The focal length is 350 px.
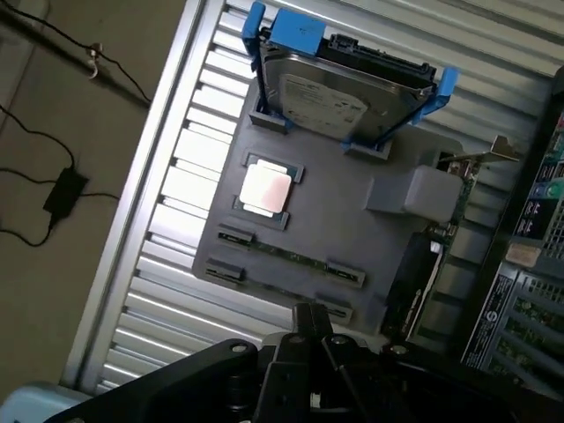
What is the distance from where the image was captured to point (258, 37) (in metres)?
0.187

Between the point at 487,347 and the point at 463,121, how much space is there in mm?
221

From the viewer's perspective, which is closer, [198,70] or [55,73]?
[198,70]

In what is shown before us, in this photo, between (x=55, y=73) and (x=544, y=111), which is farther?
(x=55, y=73)

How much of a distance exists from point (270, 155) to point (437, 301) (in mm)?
223

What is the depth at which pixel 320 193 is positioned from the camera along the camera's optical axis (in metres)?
0.337

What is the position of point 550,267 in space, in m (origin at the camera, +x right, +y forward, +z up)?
(0.211, 0.269, -0.041)

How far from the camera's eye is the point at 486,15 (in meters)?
0.336

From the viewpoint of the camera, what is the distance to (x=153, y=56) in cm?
116.4

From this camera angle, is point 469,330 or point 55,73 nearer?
point 469,330

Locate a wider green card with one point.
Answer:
(441, 239)

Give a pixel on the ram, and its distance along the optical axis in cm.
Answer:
(291, 257), 33.8 cm

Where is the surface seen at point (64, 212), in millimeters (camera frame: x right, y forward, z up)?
(-747, 1186, 9)

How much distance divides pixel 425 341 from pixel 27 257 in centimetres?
135.1

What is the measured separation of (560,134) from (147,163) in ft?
1.271

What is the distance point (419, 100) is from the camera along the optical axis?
197 millimetres

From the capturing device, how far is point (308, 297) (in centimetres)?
34.2

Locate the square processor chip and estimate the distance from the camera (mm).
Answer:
[265, 189], 324 mm

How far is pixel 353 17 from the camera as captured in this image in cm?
33.9

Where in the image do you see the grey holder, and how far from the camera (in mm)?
[352,207], 337 mm

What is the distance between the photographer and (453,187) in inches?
7.84

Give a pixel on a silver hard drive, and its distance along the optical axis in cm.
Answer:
(326,98), 23.2 cm
